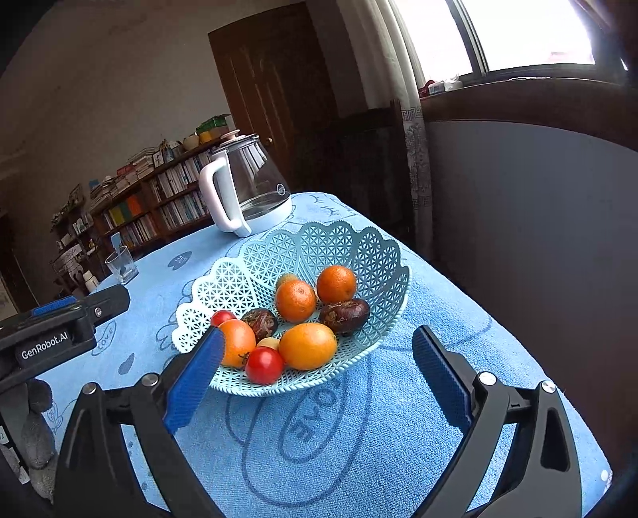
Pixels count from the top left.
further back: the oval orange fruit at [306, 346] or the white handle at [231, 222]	white handle
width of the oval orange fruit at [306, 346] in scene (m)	0.042
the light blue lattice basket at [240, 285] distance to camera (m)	0.275
